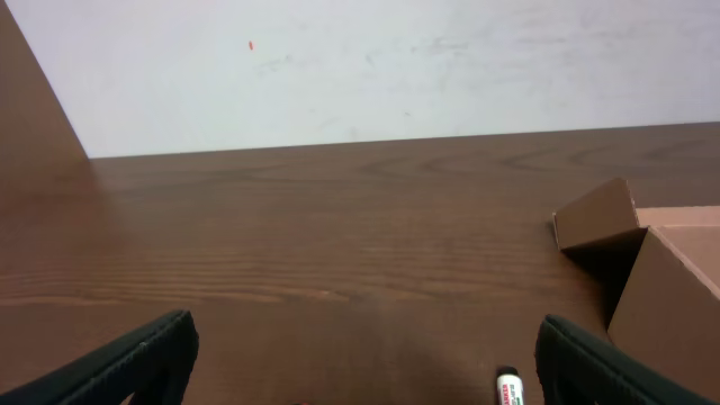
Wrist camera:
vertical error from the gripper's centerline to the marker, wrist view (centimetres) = 13.6 down
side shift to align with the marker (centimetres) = 9.7 right
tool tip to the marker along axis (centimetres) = 9.3
